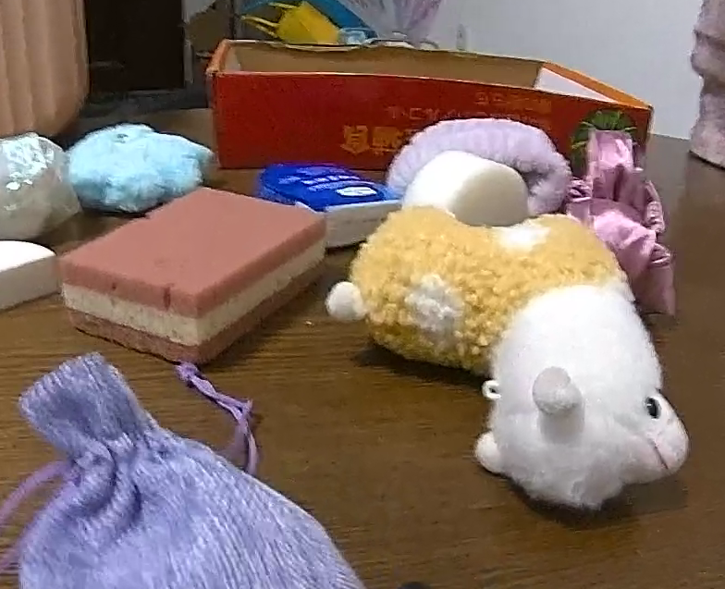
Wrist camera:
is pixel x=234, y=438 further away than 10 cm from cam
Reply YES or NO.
YES.
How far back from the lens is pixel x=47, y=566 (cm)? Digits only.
11.2
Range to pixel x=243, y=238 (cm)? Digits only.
27.9
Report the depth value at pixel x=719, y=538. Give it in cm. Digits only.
19.3
